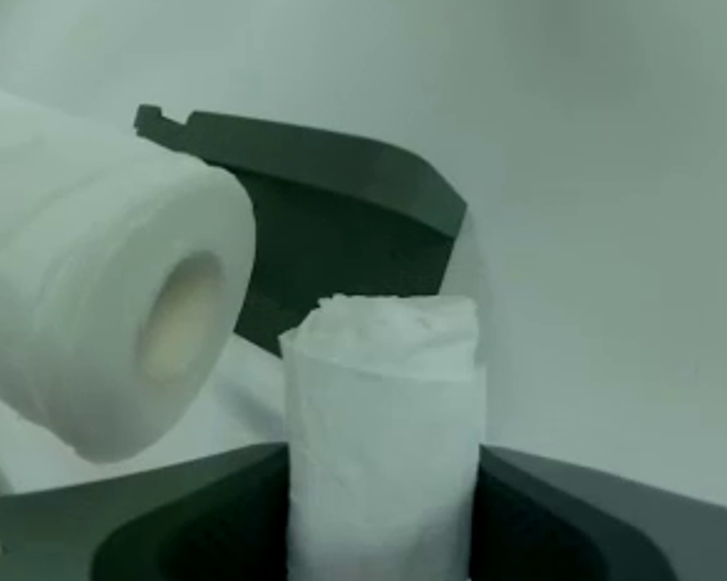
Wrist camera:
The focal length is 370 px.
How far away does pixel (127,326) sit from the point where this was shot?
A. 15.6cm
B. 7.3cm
B
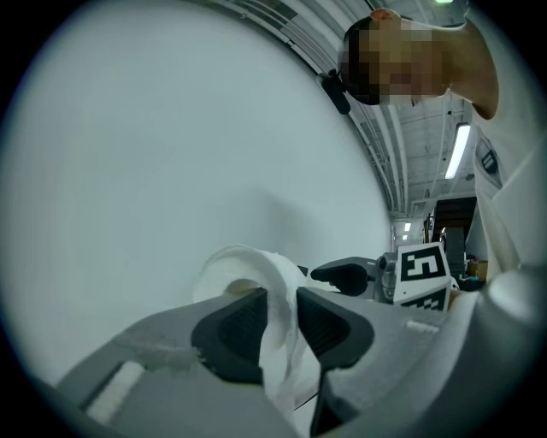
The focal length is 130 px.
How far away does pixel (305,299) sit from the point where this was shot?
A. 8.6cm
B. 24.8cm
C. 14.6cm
A
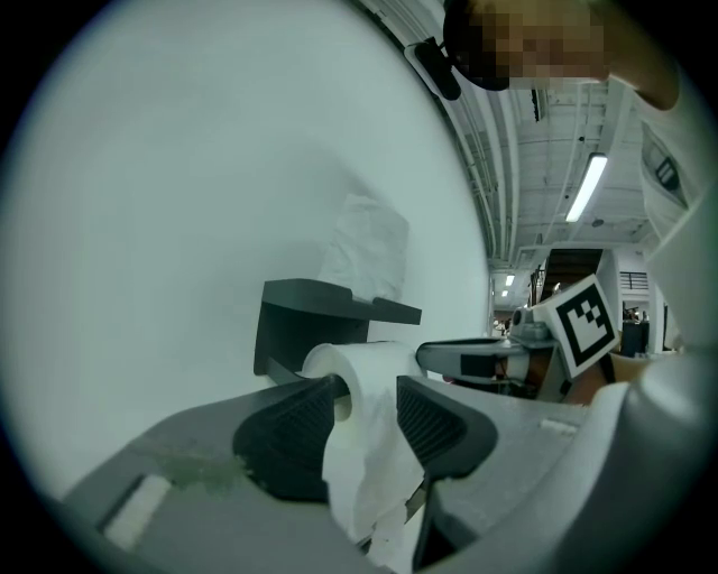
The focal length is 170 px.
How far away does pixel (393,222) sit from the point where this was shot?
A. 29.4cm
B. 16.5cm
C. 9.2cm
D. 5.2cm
B
